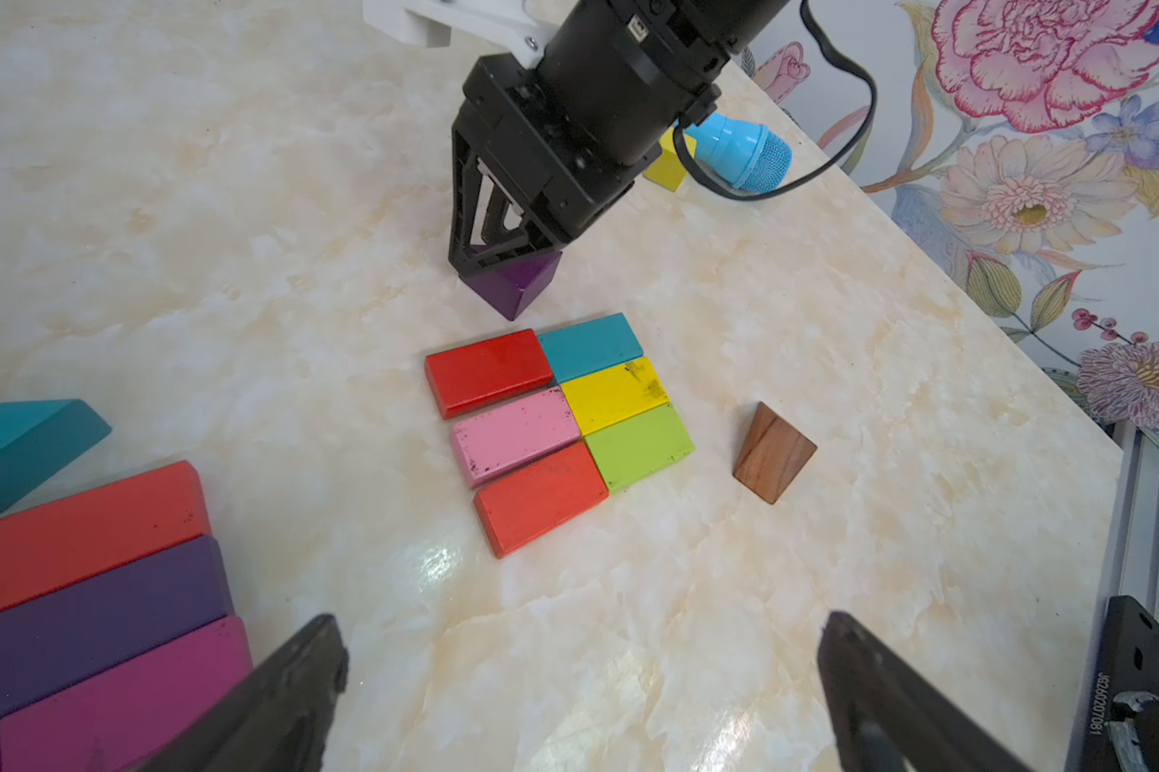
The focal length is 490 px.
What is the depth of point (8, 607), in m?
0.16
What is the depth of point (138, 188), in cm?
25.0
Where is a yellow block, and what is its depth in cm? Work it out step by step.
Location: (618, 391)
Opposite edges: (605, 369), (625, 419)
Span in pixels = sqrt((625 - 605)**2 + (419 - 369)**2) = 54 px
Physical span ~ 2.9 cm
Distance = focal length * physical span / span in pixels = 490 * 2.9 / 54 = 26.3 cm
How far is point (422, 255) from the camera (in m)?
0.29
